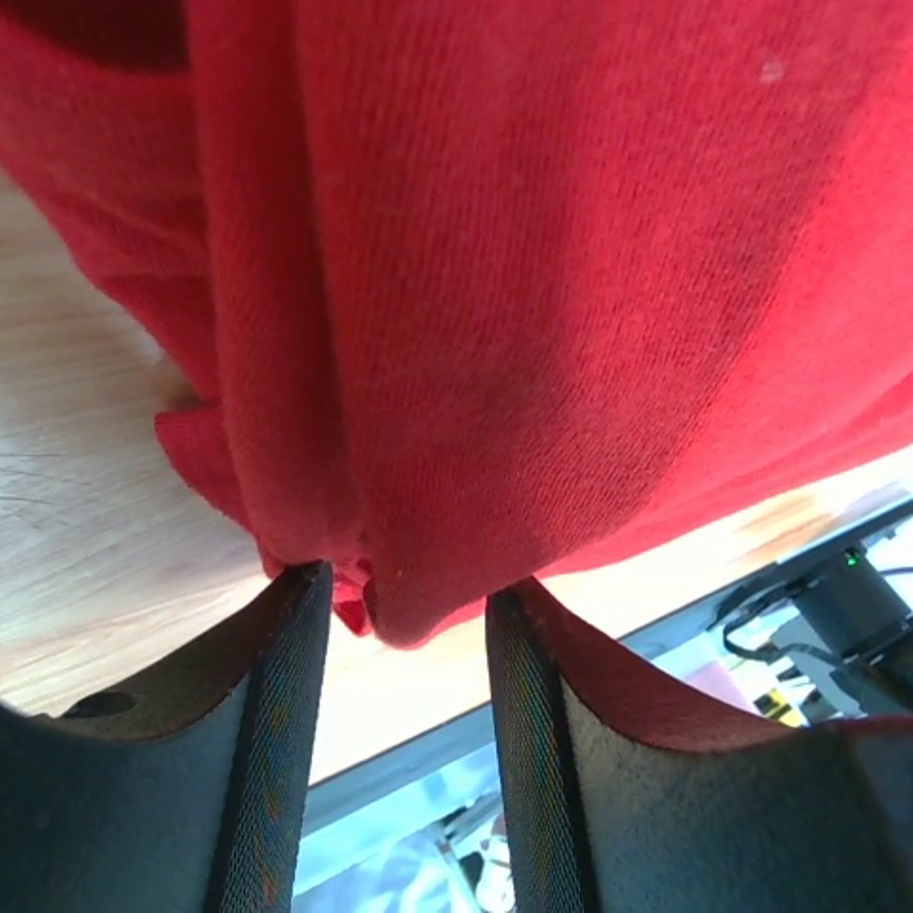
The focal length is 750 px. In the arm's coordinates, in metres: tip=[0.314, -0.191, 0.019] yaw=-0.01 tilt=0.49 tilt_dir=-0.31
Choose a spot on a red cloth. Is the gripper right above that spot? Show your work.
Red cloth: pixel (522, 286)
Spot straight below the gripper: (378, 516)
Gap right in the image ≈ 0.009 m
Gap up in the image ≈ 0.081 m
Image right, in the arm's axes = (cos(yaw), sin(yaw)) = (cos(-0.01), sin(-0.01)) = (1.000, -0.010)
Image up, in the arm's axes = (-sin(yaw), cos(yaw)) = (0.010, 1.000)
Move = gap right · image right + gap up · image up = 0.009 · (1.000, -0.010) + 0.081 · (0.010, 1.000) = (0.010, 0.081) m
New position = tip + move = (0.314, -0.191) + (0.010, 0.081) = (0.324, -0.110) m
Distance to move = √(0.010² + 0.081²) = 0.082 m
Lined up (within 0.02 m)? 0.082 ≥ 0.02, so no
